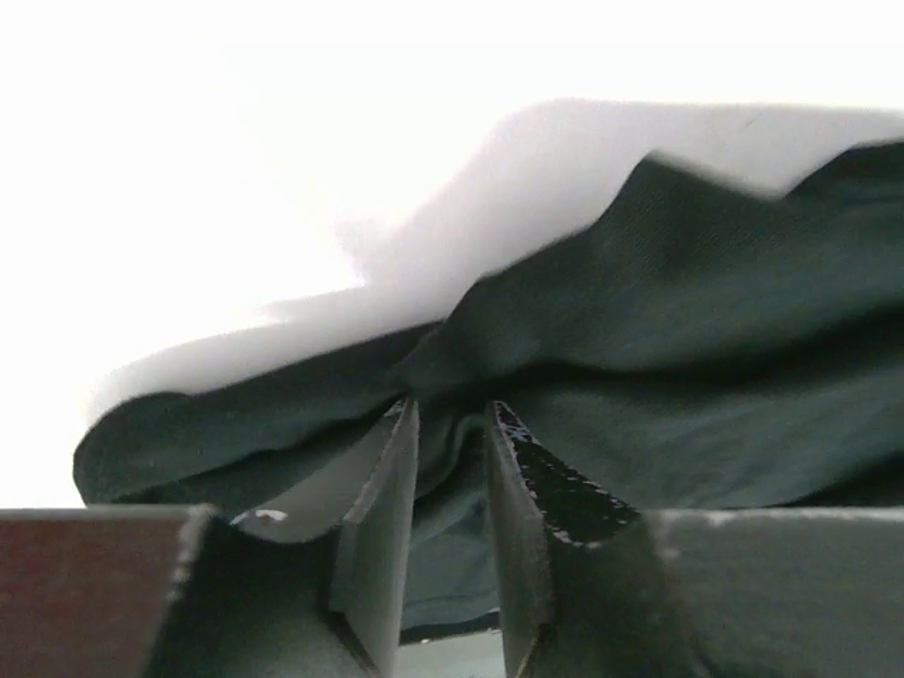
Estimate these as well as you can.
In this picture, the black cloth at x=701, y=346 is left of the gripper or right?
right
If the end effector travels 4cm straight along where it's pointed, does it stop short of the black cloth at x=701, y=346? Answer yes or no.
no
